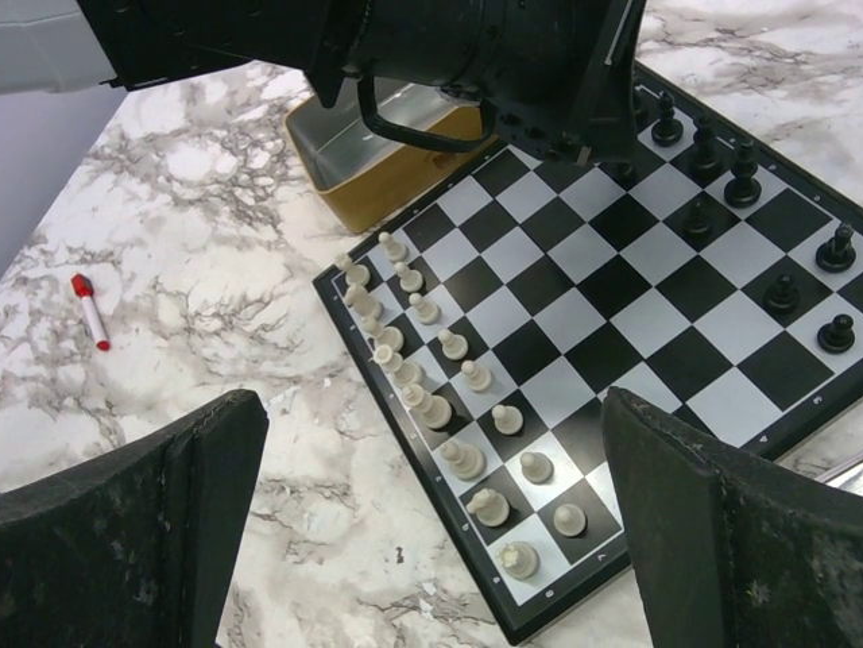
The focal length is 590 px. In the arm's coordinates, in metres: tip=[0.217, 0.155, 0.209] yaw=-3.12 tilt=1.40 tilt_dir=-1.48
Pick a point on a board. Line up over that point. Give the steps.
Board: at (592, 300)
Going straight down, the gripper lands at: (569, 526)
Error right in the image ≈ 0.026 m
Error up in the image ≈ 0.126 m
Image right, in the arm's axes = (cos(yaw), sin(yaw)) = (cos(-3.12), sin(-3.12)) = (-1.000, -0.022)
Image up, in the arm's axes = (-sin(yaw), cos(yaw)) = (0.022, -1.000)
Move = error right × image right + error up × image up = 0.026 × (-1.000, -0.022) + 0.126 × (0.022, -1.000) = (-0.023, -0.127) m
Target = tip + move = (0.217, 0.155) + (-0.023, -0.127) = (0.194, 0.028) m
Distance to move = √((-0.023)² + (-0.127)²) = 0.129 m
Lined up before the move (within 0.02 m)? 0.129 ≥ 0.02, so no
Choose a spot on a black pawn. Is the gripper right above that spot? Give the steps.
Black pawn: at (668, 127)
Going straight down, the gripper lands at: (569, 526)
Error right in the image ≈ 0.089 m
Error up in the image ≈ 0.234 m
Image right, in the arm's axes = (cos(yaw), sin(yaw)) = (cos(-3.12), sin(-3.12)) = (-1.000, -0.022)
Image up, in the arm's axes = (-sin(yaw), cos(yaw)) = (0.022, -1.000)
Move = error right × image right + error up × image up = 0.089 × (-1.000, -0.022) + 0.234 × (0.022, -1.000) = (-0.084, -0.236) m
Target = tip + move = (0.217, 0.155) + (-0.084, -0.236) = (0.133, -0.081) m
Distance to move = √((-0.084)² + (-0.236)²) = 0.251 m
Lined up (within 0.02 m)? 0.251 ≥ 0.02, so no
